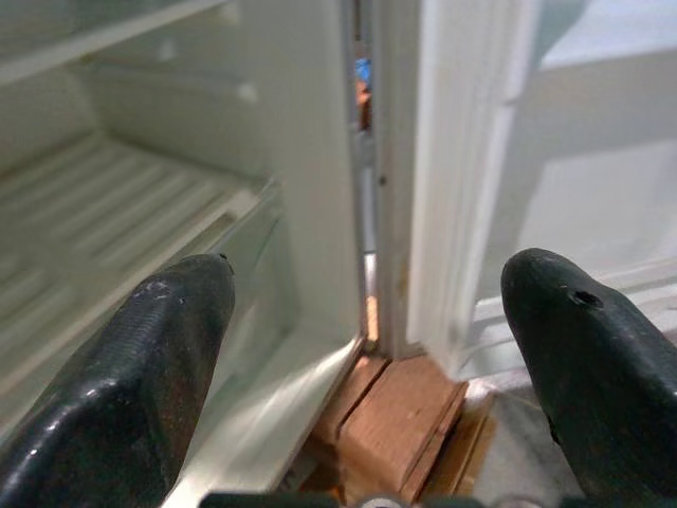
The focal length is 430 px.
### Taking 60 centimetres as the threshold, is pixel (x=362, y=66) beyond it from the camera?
No

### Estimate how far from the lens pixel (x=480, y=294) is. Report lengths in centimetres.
Roughly 41.4 centimetres.

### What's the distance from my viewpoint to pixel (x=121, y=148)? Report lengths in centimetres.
Somewhere near 46.2 centimetres.

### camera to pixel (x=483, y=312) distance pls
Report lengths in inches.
The camera is 16.0 inches from pixel (x=483, y=312).

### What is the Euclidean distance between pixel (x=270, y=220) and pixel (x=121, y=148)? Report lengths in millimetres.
approx 182 millimetres

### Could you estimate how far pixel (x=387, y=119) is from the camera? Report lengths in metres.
Roughly 0.344 metres from the viewpoint.

